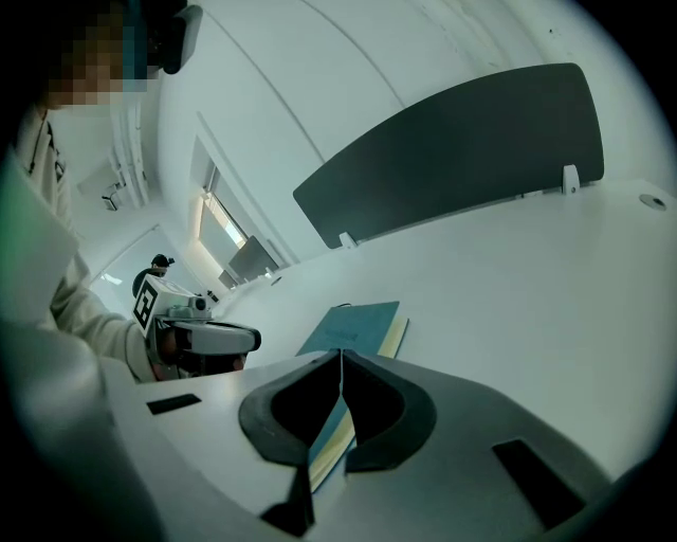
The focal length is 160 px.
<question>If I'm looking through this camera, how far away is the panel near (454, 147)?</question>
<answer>I'd say 9.0 in.</answer>
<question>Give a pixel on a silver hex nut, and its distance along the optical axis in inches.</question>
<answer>This image doesn't seem to have a silver hex nut in it.</answer>
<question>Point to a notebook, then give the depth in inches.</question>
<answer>(354, 326), 7.8 in</answer>
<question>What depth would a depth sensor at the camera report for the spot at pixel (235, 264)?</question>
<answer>Somewhere near 47.2 in.</answer>
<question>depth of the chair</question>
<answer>There isn't a chair in this view.</answer>
